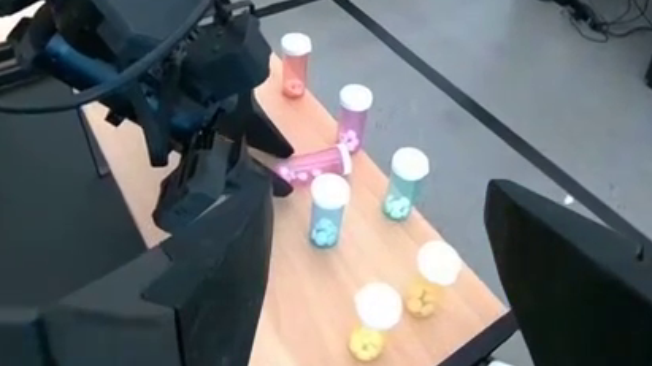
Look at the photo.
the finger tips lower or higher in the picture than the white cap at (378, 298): higher
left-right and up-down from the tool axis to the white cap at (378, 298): right by 1.8 cm; down by 15.4 cm
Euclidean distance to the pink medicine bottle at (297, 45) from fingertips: 37.1 cm
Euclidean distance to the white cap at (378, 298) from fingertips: 21.5 cm
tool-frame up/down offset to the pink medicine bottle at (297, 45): down by 5.1 cm
